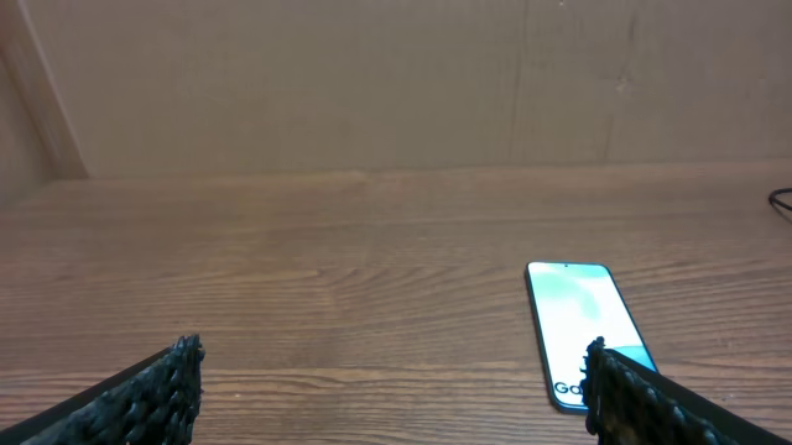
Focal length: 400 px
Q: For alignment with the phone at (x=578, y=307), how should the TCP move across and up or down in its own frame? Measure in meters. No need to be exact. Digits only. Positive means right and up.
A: [0.15, -0.14]
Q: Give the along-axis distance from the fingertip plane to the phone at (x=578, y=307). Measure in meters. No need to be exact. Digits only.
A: 0.20
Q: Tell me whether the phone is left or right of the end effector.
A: right
